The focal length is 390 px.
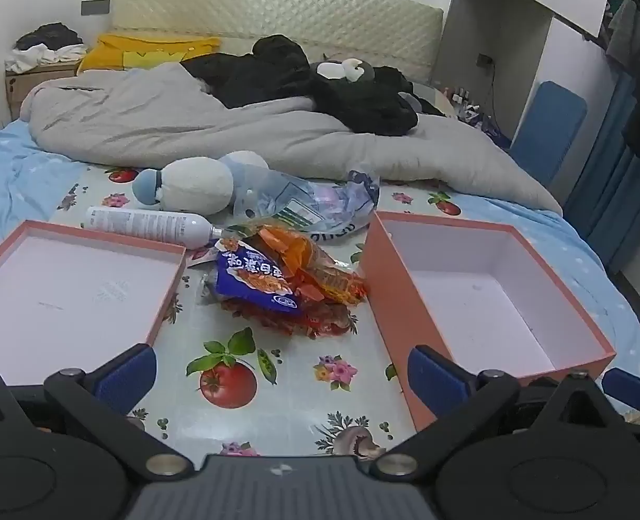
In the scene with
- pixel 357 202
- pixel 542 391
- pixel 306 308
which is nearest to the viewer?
pixel 542 391

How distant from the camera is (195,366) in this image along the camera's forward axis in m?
0.456

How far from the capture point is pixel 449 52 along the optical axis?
2025 mm

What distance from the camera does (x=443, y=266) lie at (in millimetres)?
726

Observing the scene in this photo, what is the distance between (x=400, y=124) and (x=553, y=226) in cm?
55.4

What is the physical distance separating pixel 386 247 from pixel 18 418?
0.540m

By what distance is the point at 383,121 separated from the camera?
1041mm

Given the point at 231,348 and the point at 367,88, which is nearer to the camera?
the point at 231,348

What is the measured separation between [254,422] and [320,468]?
39.2 cm

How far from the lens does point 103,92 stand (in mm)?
1000

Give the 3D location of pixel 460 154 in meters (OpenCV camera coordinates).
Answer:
(0.415, -0.304, 1.065)

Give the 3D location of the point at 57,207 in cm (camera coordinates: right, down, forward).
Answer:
(-50.8, -10.2, 63.3)

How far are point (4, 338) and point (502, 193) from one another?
46.93 inches

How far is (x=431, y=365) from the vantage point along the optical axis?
0.416 feet

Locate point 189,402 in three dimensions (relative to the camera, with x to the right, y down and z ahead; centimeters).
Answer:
(-14.8, 16.5, 41.3)

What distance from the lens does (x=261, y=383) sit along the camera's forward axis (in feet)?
1.510

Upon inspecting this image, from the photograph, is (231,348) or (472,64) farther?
(472,64)

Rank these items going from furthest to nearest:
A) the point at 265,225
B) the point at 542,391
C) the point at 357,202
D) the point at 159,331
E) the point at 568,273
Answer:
the point at 568,273 → the point at 357,202 → the point at 265,225 → the point at 159,331 → the point at 542,391

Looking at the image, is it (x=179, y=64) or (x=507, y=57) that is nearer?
(x=179, y=64)

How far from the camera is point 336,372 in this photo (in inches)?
19.64

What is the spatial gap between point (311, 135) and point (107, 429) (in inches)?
36.24

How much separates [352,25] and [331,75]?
526 millimetres

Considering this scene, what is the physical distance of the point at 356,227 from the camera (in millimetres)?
746
